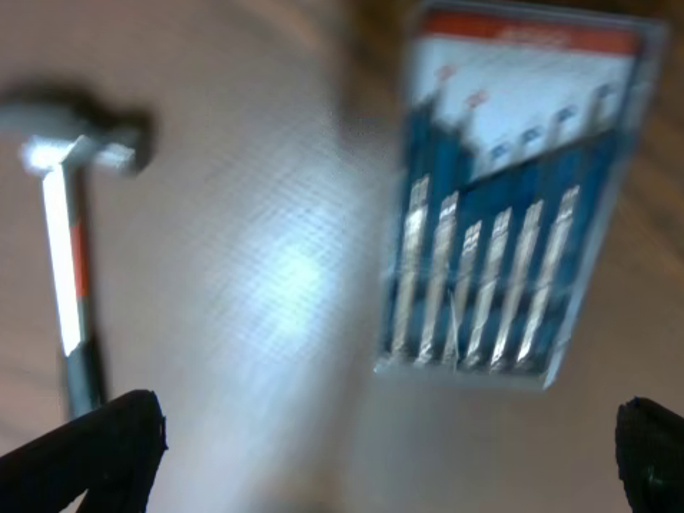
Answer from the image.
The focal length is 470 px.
Q1. Tell me the sideways distance I'd have to cover to line up with the hammer at (70, 138). [millimetres]
A1. left: 111 millimetres

Q2. Tell me the sideways distance I'd have to cover to line up with the blue drill-bit case at (528, 85). [millimetres]
A2. right: 44 millimetres

Q3. Is the hammer at (70, 138) still farther away than 50 millimetres along the line the tool tip is pointing?
A3. yes

Q4. How far do you have to raise or lower the gripper, in its own frame, to point straight at the hammer at (70, 138) (millimetres)?
A4. up: 38 millimetres

Q5. From the hand camera, give the blue drill-bit case at (528, 85)'s vertical offset from the gripper centerline. [millimetres]
A5. up: 56 millimetres

Q6. how much further does the gripper need to advance to be level with the blue drill-bit case at (528, 85)
[millimetres]
A6. 86 millimetres

